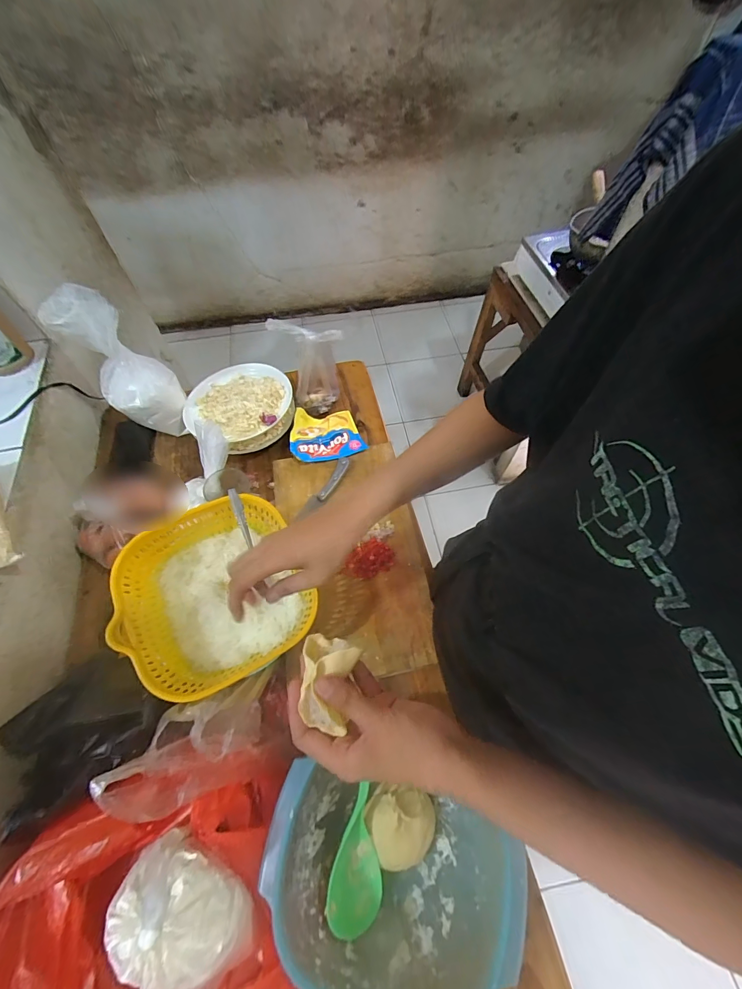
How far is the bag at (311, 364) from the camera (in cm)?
76.9
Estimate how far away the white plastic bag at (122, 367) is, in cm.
69.8
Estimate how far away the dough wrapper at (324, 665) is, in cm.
31.3
